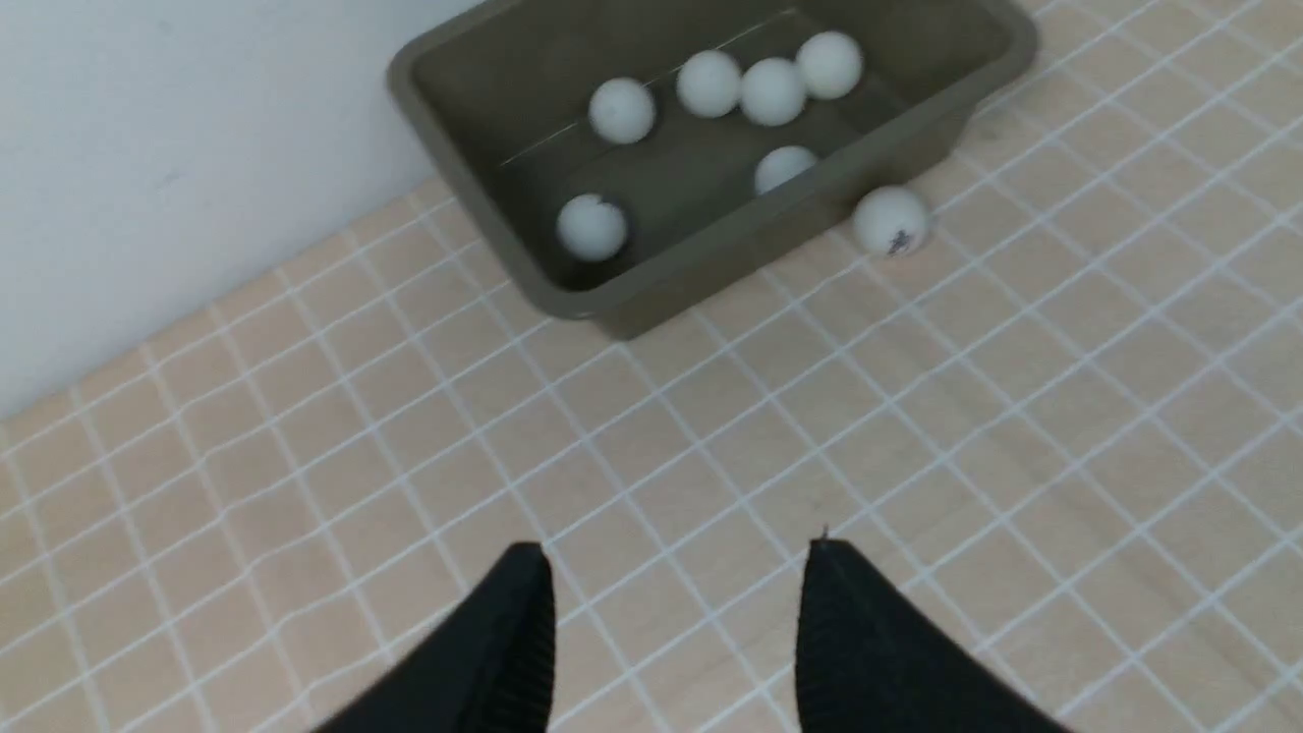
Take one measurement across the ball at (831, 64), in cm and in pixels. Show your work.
Real size ≈ 3.7 cm
Edge pixels: (802, 76), (860, 53)
Size in the image = sqrt((860 - 802)^2 + (76 - 53)^2) = 62 px
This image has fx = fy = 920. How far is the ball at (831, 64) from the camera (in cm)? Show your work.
Distance from the camera = focal length * real size / size in the image = 920 * 3.7 / 62 = 54.9 cm
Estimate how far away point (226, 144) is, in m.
0.519
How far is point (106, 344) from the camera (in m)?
0.573
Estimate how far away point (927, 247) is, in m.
0.526
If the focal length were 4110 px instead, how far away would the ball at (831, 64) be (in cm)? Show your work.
Distance from the camera = focal length * real size / size in the image = 4110 * 3.7 / 62 = 245.3 cm
